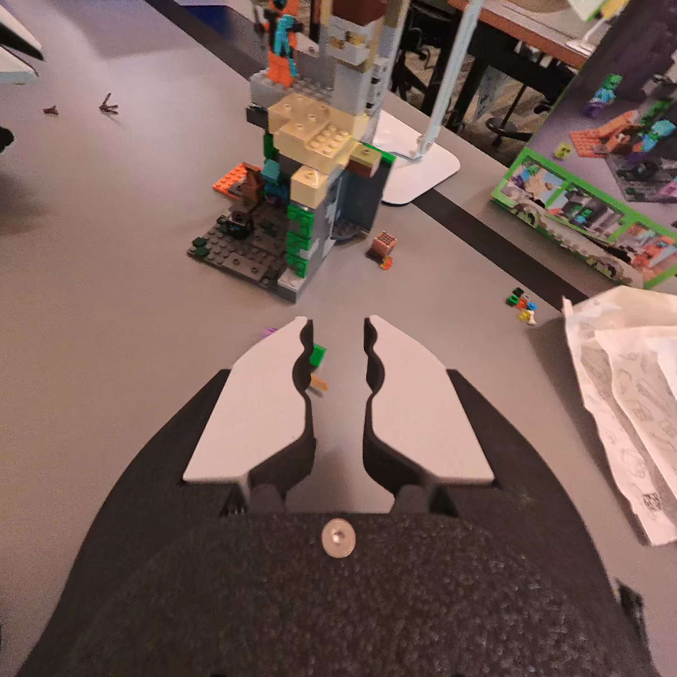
point [477, 540] or point [672, 346] farther away: Point [672, 346]
point [217, 256] or point [598, 31] farther away: Point [598, 31]
point [29, 306] z distance from camera: 18.5 cm
line length point [498, 358] to point [477, 540]: 21.1 cm
camera-to-point [323, 226] distance: 20.1 cm
depth reading for point [498, 358]: 23.0 cm
3D dist point [598, 31] to point [672, 346]: 156.5 cm
